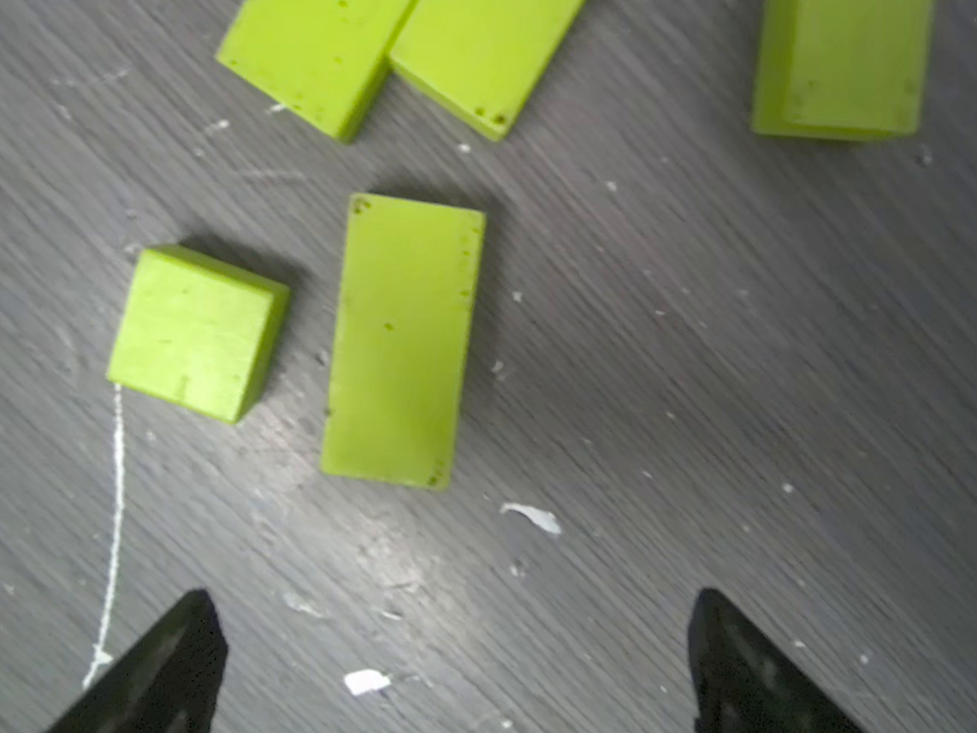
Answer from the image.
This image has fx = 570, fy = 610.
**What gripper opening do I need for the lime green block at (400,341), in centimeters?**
2.9

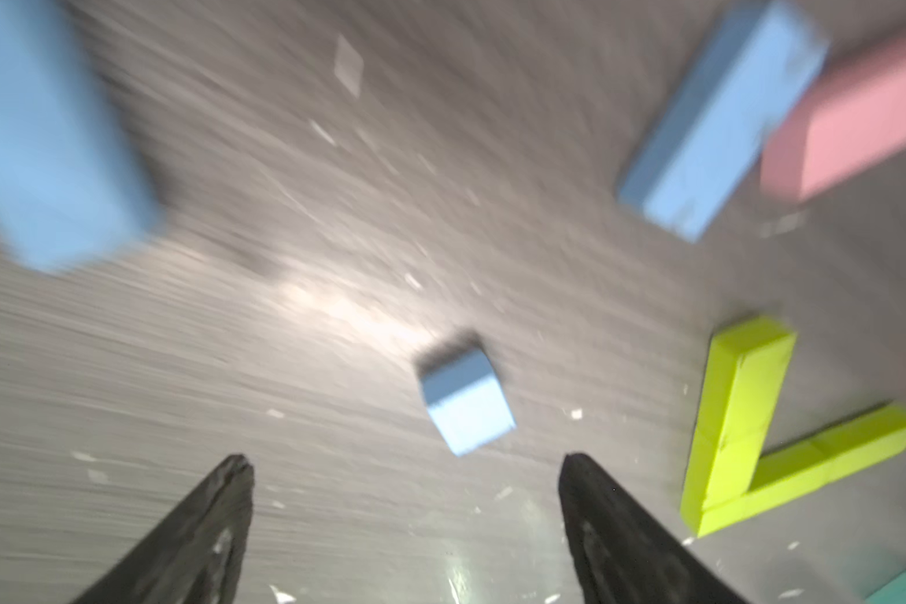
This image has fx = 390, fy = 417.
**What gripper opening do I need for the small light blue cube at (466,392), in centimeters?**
2.8

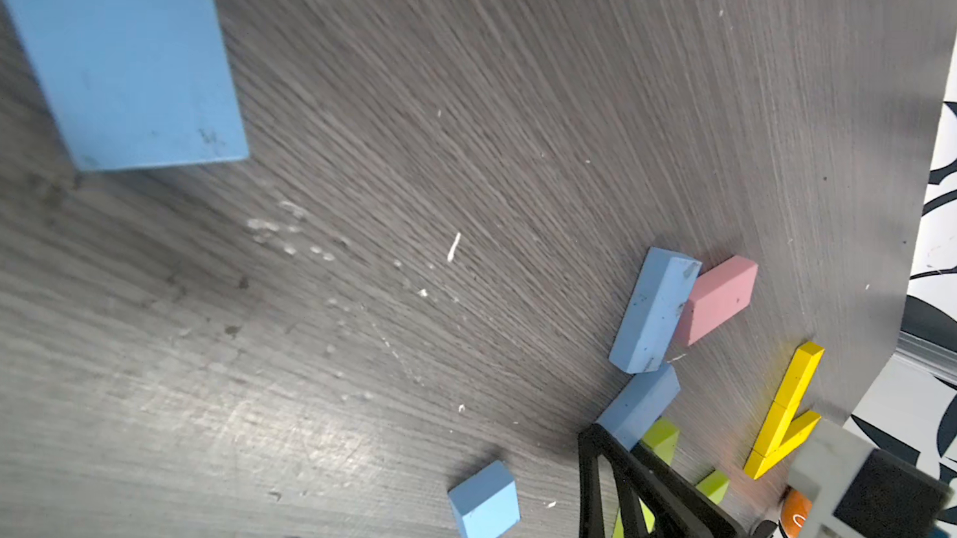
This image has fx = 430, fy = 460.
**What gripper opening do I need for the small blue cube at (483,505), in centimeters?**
3.1

